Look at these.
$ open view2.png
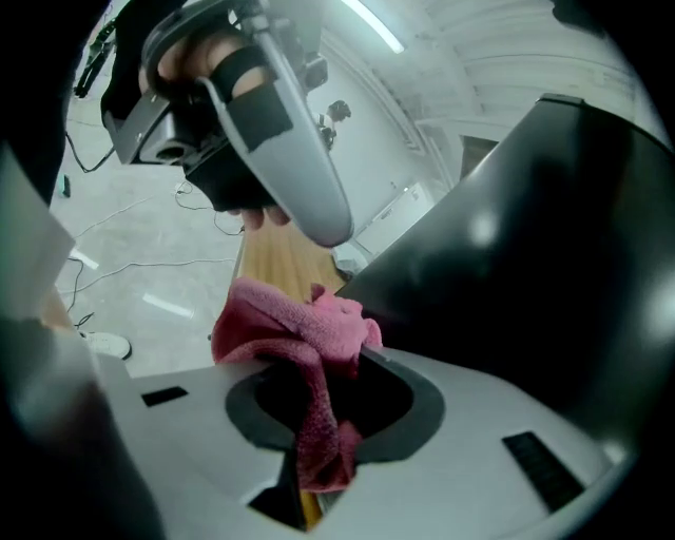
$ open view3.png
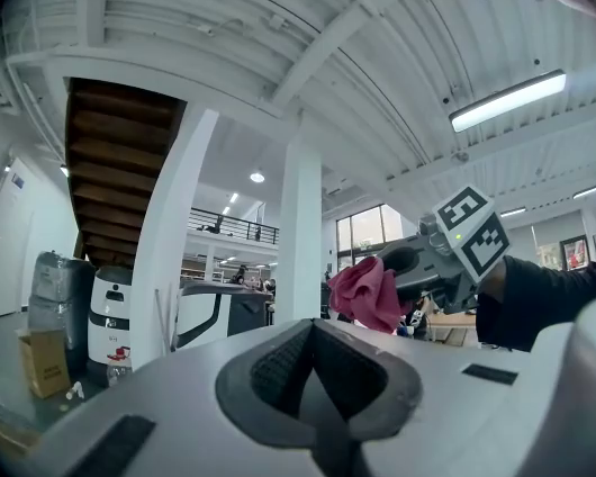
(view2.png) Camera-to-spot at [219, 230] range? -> 128cm
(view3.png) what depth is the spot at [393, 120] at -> 138cm
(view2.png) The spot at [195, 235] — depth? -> 105cm
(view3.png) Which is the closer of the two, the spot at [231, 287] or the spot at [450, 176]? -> The spot at [231, 287]
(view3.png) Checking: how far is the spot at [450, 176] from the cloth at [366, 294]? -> 309cm
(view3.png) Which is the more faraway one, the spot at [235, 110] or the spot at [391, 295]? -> The spot at [235, 110]
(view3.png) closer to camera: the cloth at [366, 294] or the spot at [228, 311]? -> The cloth at [366, 294]
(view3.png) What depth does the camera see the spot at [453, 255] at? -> 15cm
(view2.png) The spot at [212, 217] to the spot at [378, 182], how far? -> 308cm
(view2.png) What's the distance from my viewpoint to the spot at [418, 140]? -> 225cm
